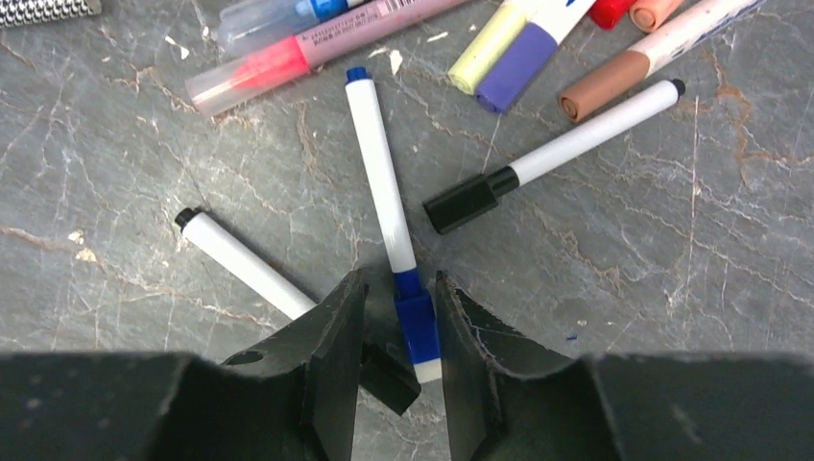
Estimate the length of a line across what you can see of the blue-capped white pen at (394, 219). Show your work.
Physical span ~ 11.4 cm
Edges: (359, 67), (431, 381)
Span in pixels = sqrt((431 - 359)**2 + (381 - 67)**2) = 322 px
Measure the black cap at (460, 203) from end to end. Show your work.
Physical span ~ 3.4 cm
Edges: (430, 220), (516, 175)
Span in pixels = sqrt((516 - 430)**2 + (220 - 175)**2) = 97 px
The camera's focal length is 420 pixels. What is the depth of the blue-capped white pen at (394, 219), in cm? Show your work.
Distance = focal length * physical span / span in pixels = 420 * 11.4 / 322 = 14.9 cm
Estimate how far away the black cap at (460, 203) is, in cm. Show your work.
Distance = focal length * physical span / span in pixels = 420 * 3.4 / 97 = 14.7 cm
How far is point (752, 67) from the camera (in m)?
0.159
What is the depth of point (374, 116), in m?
0.142
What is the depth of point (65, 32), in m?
0.137
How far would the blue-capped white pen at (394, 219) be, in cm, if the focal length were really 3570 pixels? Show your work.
Distance = focal length * physical span / span in pixels = 3570 * 11.4 / 322 = 126.4 cm
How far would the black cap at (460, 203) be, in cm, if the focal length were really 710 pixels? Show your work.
Distance = focal length * physical span / span in pixels = 710 * 3.4 / 97 = 24.9 cm
